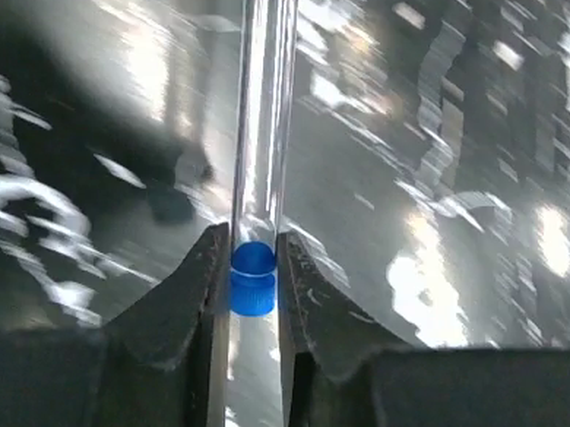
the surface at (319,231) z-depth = 19.5 cm
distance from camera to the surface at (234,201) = 14.2 cm
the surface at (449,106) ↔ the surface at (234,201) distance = 9.8 cm
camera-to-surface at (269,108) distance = 12.8 cm
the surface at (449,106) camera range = 20.0 cm
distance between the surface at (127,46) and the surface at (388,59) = 8.3 cm
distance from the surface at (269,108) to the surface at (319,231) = 7.5 cm
